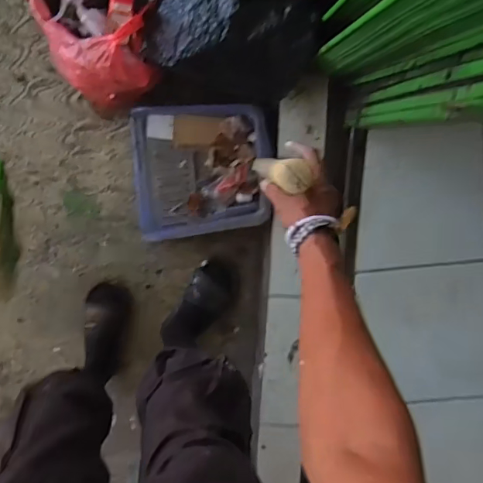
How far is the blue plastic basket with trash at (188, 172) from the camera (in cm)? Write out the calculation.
Opposite edges: (132, 154), (275, 154)
Physical size ≈ 32.5 cm
Apparent size = 275 - 132 = 143 px
Focal length ≈ 480 px
Distance = focal length · physical size / apparent size = 480 · 32.5 / 143 = 109.1 cm
